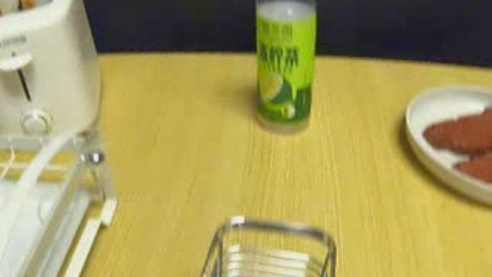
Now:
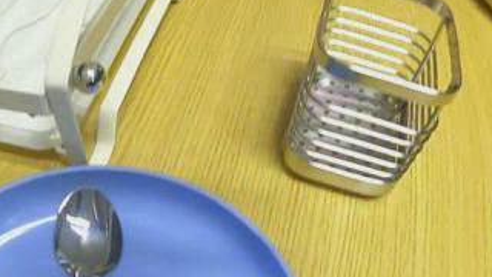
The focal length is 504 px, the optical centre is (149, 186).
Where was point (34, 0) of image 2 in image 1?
out of view
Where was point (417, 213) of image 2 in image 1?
out of view
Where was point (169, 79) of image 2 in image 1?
out of view
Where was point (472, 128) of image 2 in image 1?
out of view
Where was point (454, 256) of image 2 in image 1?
out of view
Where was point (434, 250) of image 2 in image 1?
out of view
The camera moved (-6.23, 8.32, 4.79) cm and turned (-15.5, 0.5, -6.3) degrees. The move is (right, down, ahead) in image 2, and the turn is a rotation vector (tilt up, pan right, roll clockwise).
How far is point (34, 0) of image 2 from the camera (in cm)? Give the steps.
In image 1: out of view, so can't triangulate
Depth ≈ 37.6 cm
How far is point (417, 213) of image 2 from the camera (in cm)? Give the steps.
In image 1: out of view, so can't triangulate
Depth ≈ 25.8 cm
